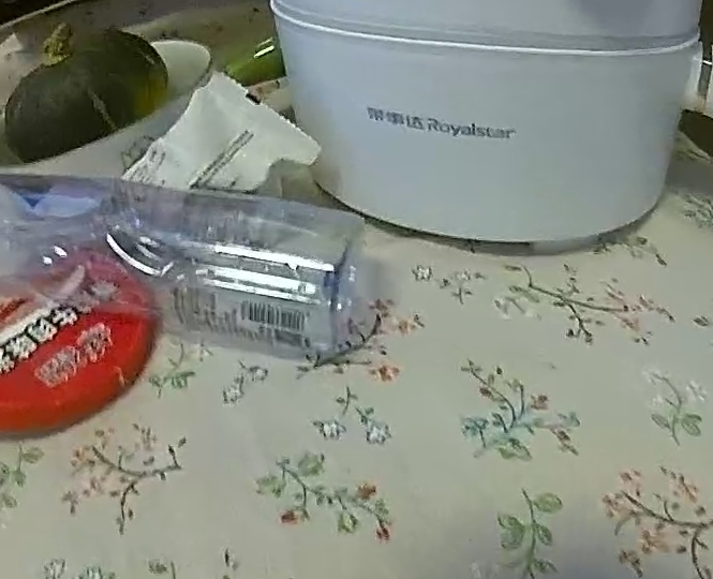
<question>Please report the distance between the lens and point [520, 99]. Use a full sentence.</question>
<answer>The estimated depth of point [520, 99] from the camera is 26.8 cm.</answer>
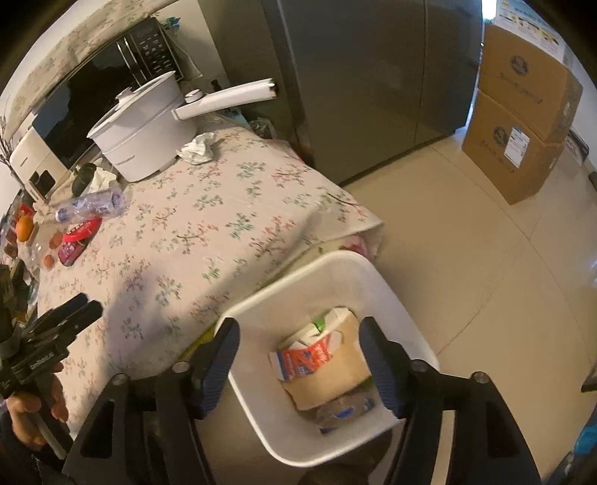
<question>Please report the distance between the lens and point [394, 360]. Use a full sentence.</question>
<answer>The estimated depth of point [394, 360] from the camera is 7.7 cm.</answer>
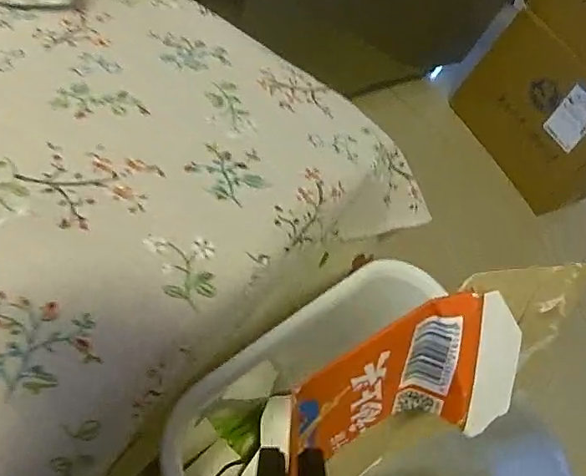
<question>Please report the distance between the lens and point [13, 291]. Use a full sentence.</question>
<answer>The estimated depth of point [13, 291] from the camera is 17.8 cm.</answer>
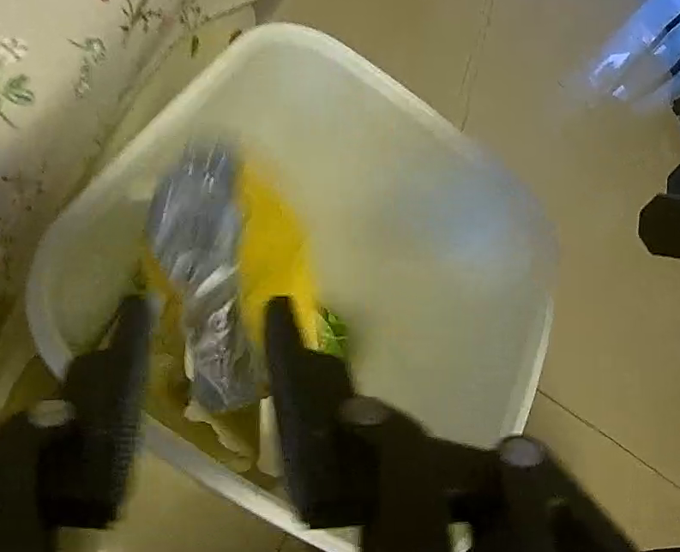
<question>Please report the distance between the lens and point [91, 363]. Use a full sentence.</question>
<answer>The estimated depth of point [91, 363] from the camera is 9.1 cm.</answer>
